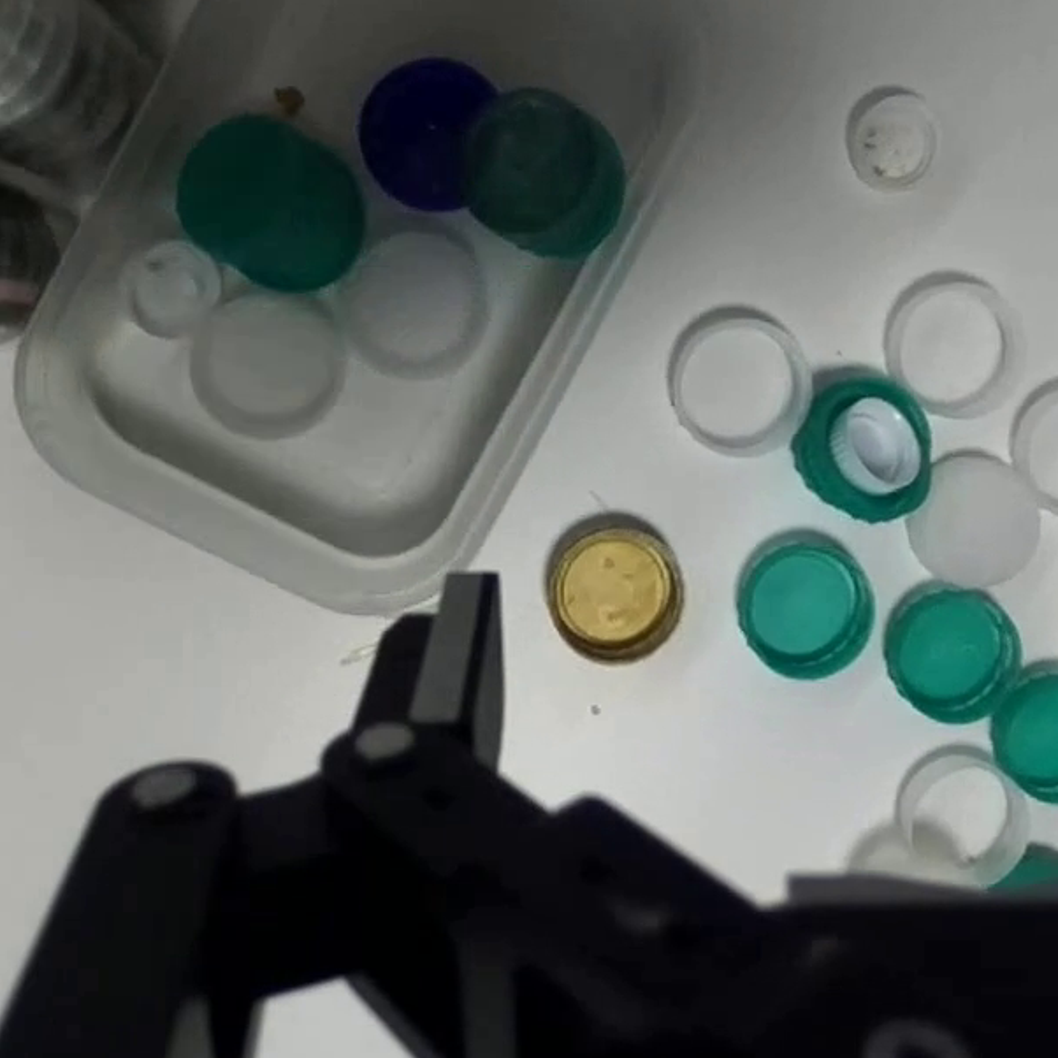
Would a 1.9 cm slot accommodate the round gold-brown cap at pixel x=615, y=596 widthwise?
No.

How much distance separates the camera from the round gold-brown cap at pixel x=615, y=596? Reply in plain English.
Judging by eye, the round gold-brown cap at pixel x=615, y=596 is 35.2 cm from the camera.

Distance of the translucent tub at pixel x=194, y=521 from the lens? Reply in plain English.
Along the camera's viewing axis, the translucent tub at pixel x=194, y=521 is 33.3 cm out.

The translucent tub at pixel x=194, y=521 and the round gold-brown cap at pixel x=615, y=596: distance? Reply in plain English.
Taking depth into account, the translucent tub at pixel x=194, y=521 and the round gold-brown cap at pixel x=615, y=596 are 12.1 cm apart.

